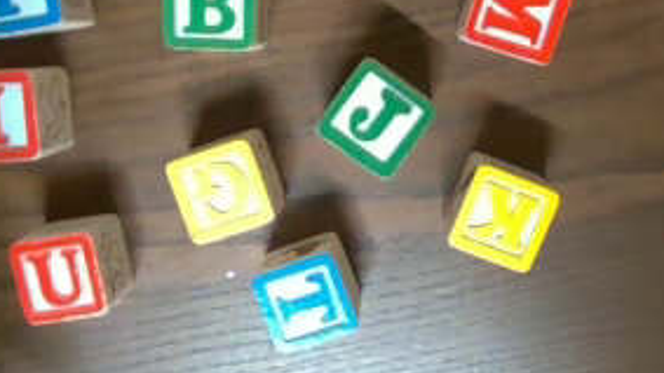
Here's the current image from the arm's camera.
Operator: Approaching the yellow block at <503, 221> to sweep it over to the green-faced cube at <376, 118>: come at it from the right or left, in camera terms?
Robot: Right.
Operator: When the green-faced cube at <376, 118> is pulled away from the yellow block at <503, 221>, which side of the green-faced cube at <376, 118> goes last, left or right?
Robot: Right.
